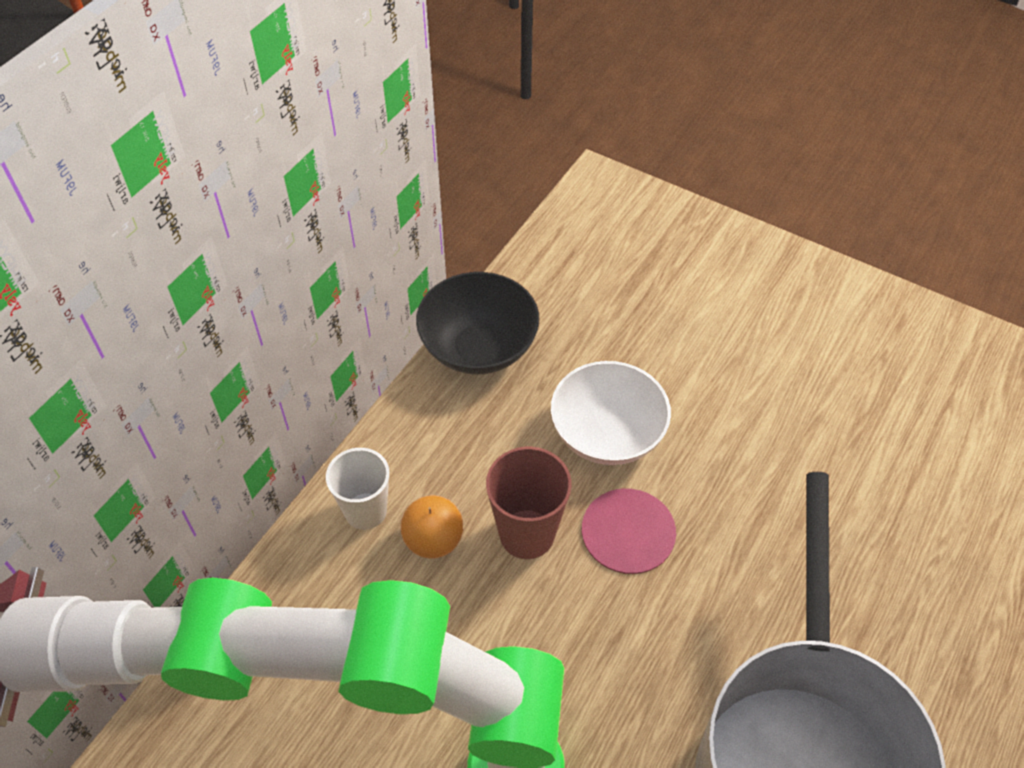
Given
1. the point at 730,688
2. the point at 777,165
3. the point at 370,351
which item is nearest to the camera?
the point at 730,688

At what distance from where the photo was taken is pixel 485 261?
94.03 inches

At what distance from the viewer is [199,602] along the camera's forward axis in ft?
2.740

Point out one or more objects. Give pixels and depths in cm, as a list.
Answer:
- cup [360, 482]: 117.0 cm

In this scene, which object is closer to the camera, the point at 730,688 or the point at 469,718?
the point at 469,718

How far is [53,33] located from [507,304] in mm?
582

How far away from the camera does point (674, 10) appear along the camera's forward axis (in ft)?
9.609

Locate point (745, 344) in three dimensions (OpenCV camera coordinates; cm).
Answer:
(28.9, -4.9, 131.4)

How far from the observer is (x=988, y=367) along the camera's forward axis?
1.294 m

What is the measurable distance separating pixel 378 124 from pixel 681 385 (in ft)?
1.974

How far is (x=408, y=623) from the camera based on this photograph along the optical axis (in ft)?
2.481

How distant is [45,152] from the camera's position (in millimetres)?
1020

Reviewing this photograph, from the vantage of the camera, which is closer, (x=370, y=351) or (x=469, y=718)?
(x=469, y=718)

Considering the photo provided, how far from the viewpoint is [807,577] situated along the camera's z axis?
100.3cm

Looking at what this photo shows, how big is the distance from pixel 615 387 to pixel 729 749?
42.6cm

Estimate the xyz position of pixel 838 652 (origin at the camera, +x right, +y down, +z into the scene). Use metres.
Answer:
(0.299, 0.246, 0.973)

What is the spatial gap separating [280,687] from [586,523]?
36.2 cm

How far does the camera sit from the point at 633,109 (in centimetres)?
268.9
